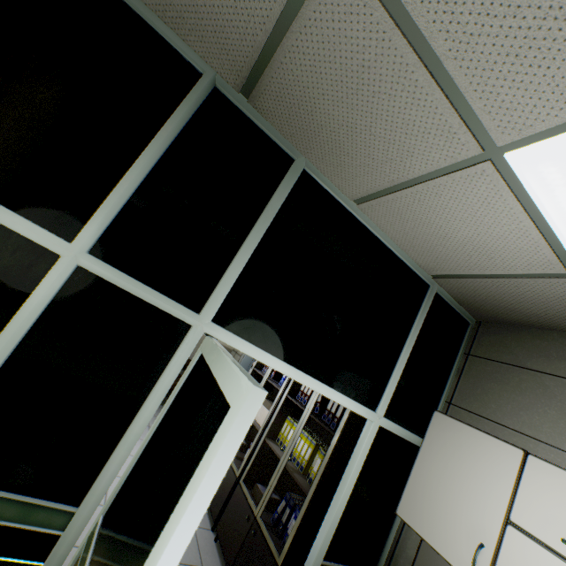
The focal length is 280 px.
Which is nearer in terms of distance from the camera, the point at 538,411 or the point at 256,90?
the point at 256,90

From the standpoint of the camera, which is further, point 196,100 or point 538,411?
point 538,411

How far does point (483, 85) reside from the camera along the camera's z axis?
1.04m

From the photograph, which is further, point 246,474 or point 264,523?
point 246,474

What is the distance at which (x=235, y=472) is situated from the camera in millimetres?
3414

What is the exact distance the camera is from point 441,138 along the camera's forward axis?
1305 millimetres

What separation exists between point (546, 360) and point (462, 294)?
742 millimetres

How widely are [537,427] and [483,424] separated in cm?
34

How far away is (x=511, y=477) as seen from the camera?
5.49ft

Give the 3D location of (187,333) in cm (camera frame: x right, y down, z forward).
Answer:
(-55, 29, 161)

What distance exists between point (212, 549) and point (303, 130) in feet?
13.2

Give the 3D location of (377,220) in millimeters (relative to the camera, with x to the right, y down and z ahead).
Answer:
(708, -469, 2127)

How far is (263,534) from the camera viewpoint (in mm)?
2604

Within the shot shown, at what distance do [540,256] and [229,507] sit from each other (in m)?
3.71

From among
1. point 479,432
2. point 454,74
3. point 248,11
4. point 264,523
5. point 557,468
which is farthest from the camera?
point 264,523

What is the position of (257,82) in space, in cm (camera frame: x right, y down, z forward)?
(-14, -111, 156)

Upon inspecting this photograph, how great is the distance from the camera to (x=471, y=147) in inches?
50.1

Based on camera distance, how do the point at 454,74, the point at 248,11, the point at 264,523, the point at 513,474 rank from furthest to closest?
the point at 264,523 → the point at 513,474 → the point at 248,11 → the point at 454,74

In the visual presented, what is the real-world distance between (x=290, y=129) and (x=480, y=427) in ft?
8.76

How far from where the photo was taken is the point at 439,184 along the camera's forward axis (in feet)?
5.06

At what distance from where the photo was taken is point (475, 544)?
1.64 m

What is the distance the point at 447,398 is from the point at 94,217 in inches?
120

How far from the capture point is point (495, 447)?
1.80m
